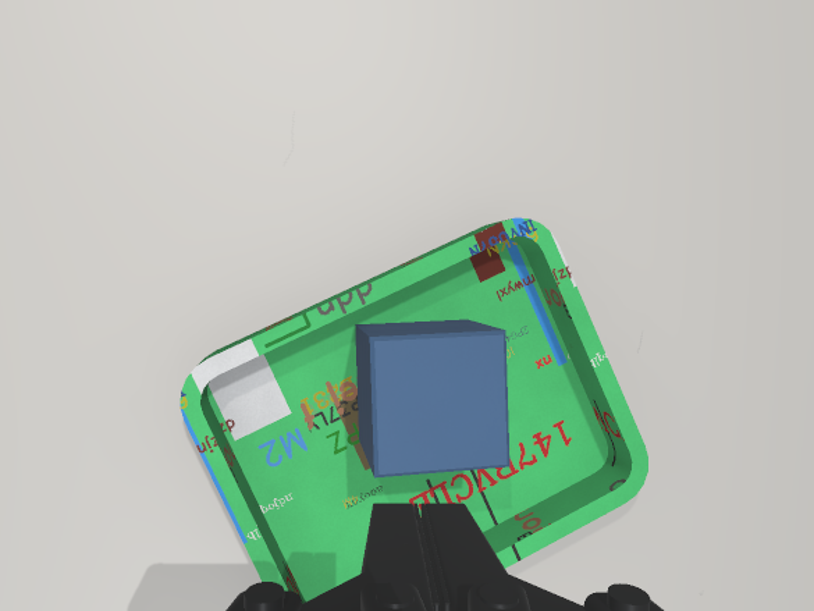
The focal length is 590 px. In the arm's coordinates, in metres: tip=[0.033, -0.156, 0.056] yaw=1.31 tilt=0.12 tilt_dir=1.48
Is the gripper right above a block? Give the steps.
Block: at (432, 397)
Spot straight below the gripper: (348, 403)
Gap right in the image ~ 0.022 m
Gap up in the image ~ 0.011 m
Image right, in the arm's axes = (cos(yaw), sin(yaw)) = (cos(1.31), sin(1.31)) = (0.258, 0.966)
Image up, in the arm's axes = (-sin(yaw), cos(yaw)) = (-0.966, 0.258)
Move = gap right * image right + gap up * image up = 0.022 * (0.258, 0.966) + 0.011 * (-0.966, 0.258) = (-0.005, 0.024) m
Goal = tip + move = (0.033, -0.156) + (-0.005, 0.024) = (0.028, -0.132) m
Distance to move = sqrt((-0.005)**2 + 0.024**2) = 0.025 m
Lined up (within 0.02 m)? 0.025 >= 0.02, so no
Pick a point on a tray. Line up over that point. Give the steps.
Tray: at (309, 416)
Spot straight below the gripper: (348, 403)
Gap right in the image ~ -0.014 m
Gap up in the image ~ -0.005 m
Image right, in the arm's axes = (cos(yaw), sin(yaw)) = (cos(1.31), sin(1.31)) = (0.258, 0.966)
Image up, in the arm's axes = (-sin(yaw), cos(yaw)) = (-0.966, 0.258)
Move = gap right * image right + gap up * image up = -0.014 * (0.258, 0.966) + (-0.005) * (-0.966, 0.258) = (0.001, -0.015) m
Goal = tip + move = (0.033, -0.156) + (0.001, -0.015) = (0.034, -0.171) m
Distance to move = sqrt(0.001**2 + (-0.015)**2) = 0.015 m
Lined up to begin with (within 0.02 m)? 0.015 < 0.02, so yes
